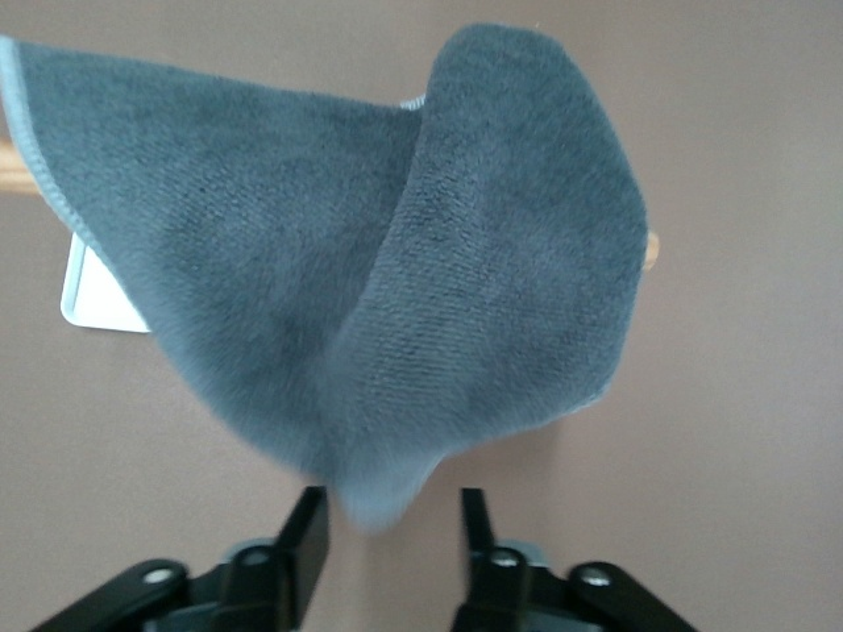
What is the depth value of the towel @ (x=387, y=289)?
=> It's about 14.8cm away.
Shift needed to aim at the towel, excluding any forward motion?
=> Go 0.1cm left and 7.3cm up.
